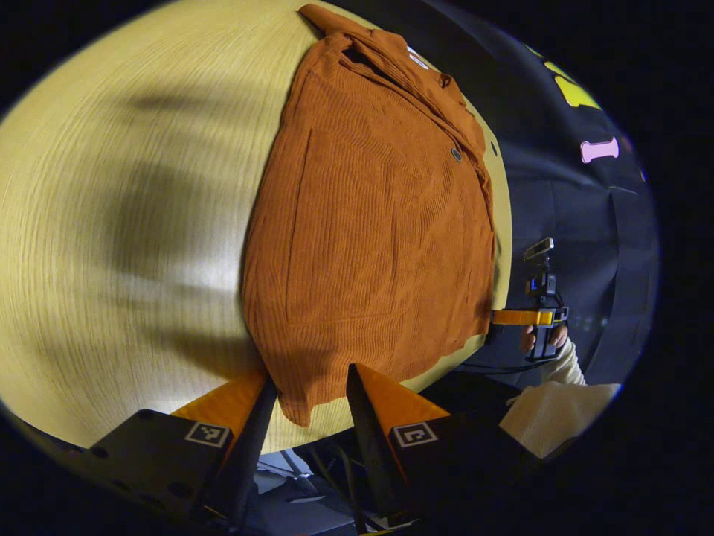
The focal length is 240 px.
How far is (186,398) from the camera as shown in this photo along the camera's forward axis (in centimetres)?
9.4

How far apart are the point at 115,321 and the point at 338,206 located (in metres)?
0.15

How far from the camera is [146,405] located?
75 millimetres

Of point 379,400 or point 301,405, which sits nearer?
point 379,400

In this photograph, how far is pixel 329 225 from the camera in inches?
5.70

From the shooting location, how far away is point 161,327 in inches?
3.40

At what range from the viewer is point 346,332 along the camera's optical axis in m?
0.17

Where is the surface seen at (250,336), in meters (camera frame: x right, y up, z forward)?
(-0.061, -0.046, 0.122)

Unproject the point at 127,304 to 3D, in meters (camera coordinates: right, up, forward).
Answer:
(-0.109, -0.019, 0.073)

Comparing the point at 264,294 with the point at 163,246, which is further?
the point at 264,294

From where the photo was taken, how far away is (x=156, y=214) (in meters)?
0.08

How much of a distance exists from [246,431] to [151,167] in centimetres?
14.2

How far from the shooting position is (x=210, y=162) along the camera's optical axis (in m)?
0.09

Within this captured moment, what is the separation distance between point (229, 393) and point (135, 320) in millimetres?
64

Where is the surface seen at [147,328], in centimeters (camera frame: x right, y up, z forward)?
(-10.3, -3.5, 8.1)

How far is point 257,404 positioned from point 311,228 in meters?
0.11

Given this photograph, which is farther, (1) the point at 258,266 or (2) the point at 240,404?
(1) the point at 258,266

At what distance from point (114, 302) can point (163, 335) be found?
0.110 feet

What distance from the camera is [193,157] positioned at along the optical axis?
86 millimetres

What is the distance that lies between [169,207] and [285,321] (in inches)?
3.74

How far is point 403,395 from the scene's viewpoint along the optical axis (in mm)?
104
